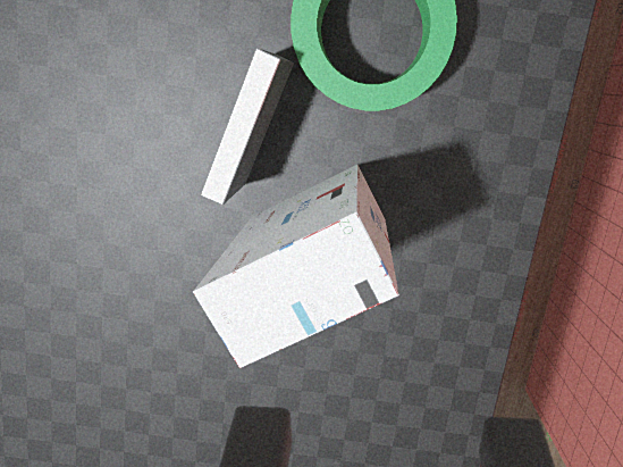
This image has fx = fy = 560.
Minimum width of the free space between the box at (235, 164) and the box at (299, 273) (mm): 26
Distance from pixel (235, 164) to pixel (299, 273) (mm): 114
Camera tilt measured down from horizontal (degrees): 74
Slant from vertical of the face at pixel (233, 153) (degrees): 90
